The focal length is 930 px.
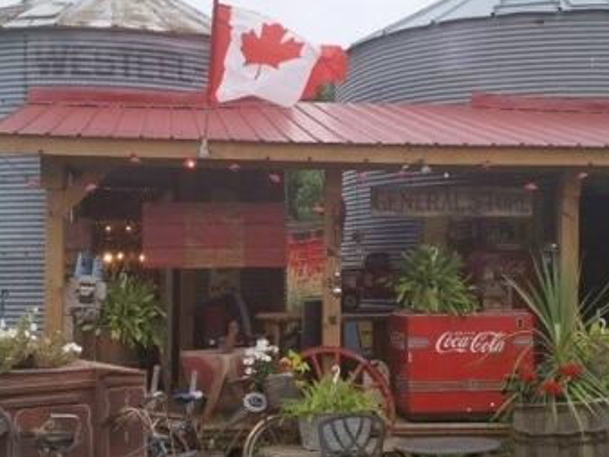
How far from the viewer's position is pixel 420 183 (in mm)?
12001

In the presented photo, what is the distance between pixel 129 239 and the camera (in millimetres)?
10683

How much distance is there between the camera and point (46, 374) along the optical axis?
5.98m

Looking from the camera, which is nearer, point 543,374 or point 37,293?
point 543,374

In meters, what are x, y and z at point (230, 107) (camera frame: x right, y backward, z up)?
(-0.79, -9.88, 1.29)

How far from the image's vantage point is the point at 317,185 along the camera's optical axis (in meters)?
27.0

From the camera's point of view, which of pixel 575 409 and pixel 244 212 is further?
pixel 244 212

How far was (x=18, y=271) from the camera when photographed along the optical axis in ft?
38.6

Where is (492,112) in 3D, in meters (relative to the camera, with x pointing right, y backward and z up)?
(2.22, -11.00, 1.36)

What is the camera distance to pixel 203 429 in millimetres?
7872

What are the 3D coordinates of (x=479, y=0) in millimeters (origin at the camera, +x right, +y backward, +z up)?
(2439, -13034, 3168)

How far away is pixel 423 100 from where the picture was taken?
1242cm

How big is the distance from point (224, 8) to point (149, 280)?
11.4 ft

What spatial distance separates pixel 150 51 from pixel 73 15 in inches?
47.2

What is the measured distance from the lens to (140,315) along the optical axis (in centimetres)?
861

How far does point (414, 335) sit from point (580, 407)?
6.01 feet

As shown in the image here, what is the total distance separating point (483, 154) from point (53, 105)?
4.40 meters

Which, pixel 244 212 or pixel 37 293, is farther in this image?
pixel 37 293

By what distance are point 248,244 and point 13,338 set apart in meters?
3.05

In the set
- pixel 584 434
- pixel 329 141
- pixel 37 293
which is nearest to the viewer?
pixel 584 434

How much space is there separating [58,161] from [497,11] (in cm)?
684

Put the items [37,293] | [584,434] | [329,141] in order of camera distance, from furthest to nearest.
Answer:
[37,293], [329,141], [584,434]

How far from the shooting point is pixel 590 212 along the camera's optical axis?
12.0 metres
